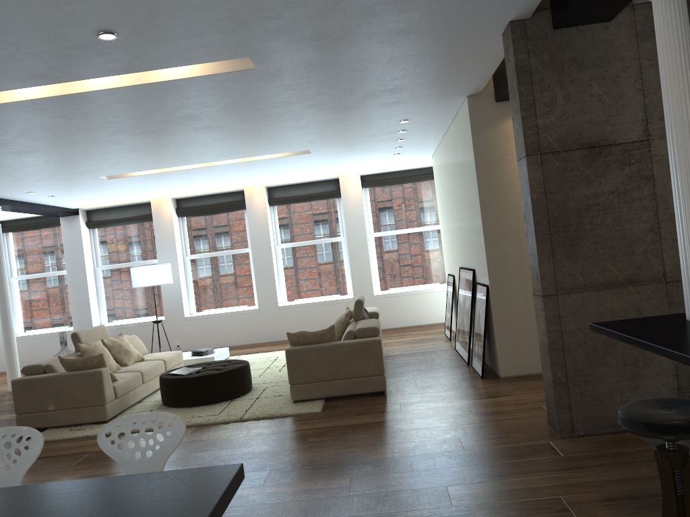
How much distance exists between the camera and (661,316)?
129 inches

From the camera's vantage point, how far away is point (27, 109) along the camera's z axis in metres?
4.95

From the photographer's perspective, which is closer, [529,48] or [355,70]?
[529,48]

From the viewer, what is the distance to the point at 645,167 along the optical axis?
4.21 m

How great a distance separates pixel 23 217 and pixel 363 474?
10462 millimetres

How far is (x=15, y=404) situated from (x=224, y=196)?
6209 millimetres

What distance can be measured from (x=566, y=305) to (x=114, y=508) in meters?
3.29

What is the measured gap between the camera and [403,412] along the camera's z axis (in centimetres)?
541

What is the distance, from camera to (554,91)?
4236 mm

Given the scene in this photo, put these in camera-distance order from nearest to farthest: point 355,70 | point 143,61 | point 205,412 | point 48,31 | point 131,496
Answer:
point 131,496, point 48,31, point 143,61, point 355,70, point 205,412

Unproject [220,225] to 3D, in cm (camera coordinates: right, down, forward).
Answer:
(-249, -65, 1188)

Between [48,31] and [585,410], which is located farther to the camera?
[585,410]

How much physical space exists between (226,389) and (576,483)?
4.16 m

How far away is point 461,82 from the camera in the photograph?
5.72 m

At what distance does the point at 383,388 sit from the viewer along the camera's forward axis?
614 cm

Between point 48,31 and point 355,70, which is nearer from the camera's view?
point 48,31

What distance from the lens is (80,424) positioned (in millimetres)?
6401

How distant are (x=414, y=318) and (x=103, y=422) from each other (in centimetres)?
635

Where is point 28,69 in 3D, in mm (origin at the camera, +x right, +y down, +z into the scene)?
(-2152, -1290, 4065)

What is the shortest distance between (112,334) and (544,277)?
9.58m

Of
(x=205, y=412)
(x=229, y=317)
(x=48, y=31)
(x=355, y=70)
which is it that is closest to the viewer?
(x=48, y=31)

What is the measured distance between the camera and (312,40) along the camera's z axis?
417cm

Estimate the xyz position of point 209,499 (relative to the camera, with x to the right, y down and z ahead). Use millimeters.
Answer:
(-447, 793, 1968)
